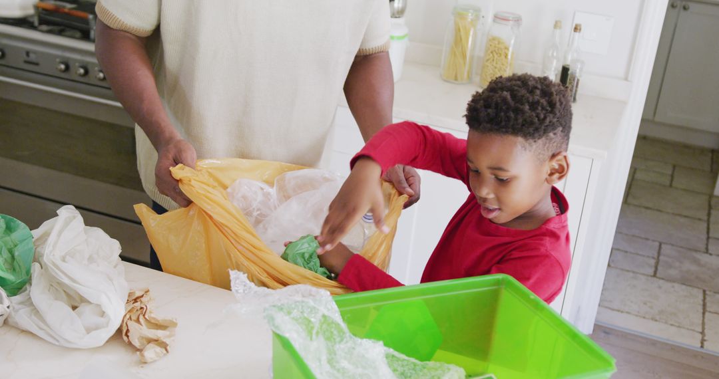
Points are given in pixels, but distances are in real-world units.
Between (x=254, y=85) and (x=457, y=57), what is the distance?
3.38ft

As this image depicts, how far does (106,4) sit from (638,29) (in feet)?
5.08

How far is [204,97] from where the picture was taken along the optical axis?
4.18 ft

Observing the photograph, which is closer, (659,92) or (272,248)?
(272,248)

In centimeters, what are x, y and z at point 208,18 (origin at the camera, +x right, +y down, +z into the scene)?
(-26, -29, 121)

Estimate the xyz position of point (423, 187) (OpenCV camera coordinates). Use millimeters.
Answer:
(178, -6, 1954)

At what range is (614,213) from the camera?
2.30 metres

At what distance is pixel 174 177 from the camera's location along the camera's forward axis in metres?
1.04

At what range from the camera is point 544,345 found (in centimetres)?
75

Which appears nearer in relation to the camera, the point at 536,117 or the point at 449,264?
the point at 536,117

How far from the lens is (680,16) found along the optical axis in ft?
12.5

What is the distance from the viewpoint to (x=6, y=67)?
2.14m

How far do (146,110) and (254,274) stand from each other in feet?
1.20

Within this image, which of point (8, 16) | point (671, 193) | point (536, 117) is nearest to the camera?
point (536, 117)

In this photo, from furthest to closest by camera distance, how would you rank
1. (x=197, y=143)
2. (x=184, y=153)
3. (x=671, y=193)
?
(x=671, y=193) → (x=197, y=143) → (x=184, y=153)

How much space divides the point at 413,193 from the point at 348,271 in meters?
0.24

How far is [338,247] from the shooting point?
105cm

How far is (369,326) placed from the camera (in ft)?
2.58

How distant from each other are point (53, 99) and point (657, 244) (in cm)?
245

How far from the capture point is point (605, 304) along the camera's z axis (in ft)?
8.51

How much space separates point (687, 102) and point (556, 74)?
7.39 ft

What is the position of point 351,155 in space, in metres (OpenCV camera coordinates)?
(-0.02, -0.10, 2.04)
